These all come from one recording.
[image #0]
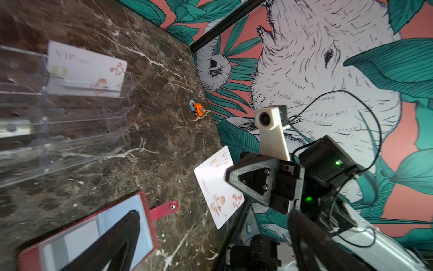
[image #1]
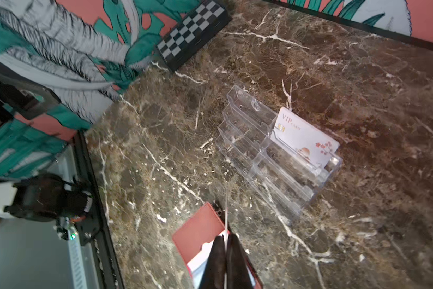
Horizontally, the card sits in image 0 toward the left.
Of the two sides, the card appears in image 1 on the right.
